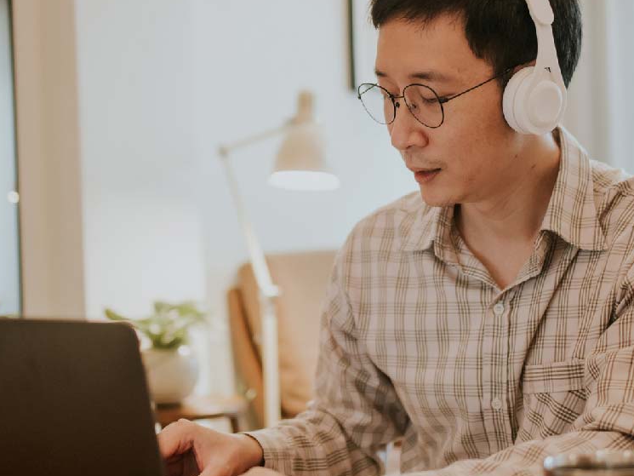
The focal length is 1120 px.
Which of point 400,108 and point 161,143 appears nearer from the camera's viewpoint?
point 400,108

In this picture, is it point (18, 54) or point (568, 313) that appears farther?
point (18, 54)

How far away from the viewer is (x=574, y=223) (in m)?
1.33

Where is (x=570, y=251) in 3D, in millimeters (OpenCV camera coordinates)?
(304, 16, 1339)

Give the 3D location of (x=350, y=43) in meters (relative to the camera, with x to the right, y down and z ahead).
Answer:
(0.11, -0.66, 3.86)

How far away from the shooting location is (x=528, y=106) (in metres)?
1.33

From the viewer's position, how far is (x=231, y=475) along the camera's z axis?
3.94 ft

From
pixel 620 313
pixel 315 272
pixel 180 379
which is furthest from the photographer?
pixel 315 272

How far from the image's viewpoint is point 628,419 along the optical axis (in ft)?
3.51

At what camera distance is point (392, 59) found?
1.36m

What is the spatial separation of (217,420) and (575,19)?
203 centimetres

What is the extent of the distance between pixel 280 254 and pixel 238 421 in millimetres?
661

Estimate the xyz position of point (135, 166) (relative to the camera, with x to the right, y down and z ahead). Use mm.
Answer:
(-500, -197, 3136)

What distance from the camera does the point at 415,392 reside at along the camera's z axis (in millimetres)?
1432

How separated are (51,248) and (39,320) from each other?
234 cm

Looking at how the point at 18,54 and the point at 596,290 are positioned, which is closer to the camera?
the point at 596,290

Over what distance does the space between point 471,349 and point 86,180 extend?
182 centimetres

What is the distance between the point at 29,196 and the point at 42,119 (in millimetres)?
213

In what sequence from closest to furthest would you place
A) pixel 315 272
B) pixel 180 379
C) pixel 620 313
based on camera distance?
1. pixel 620 313
2. pixel 180 379
3. pixel 315 272

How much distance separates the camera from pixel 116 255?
121 inches

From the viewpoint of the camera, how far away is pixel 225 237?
3504 millimetres

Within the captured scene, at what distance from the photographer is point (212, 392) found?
134 inches

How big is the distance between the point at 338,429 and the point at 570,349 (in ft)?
1.03
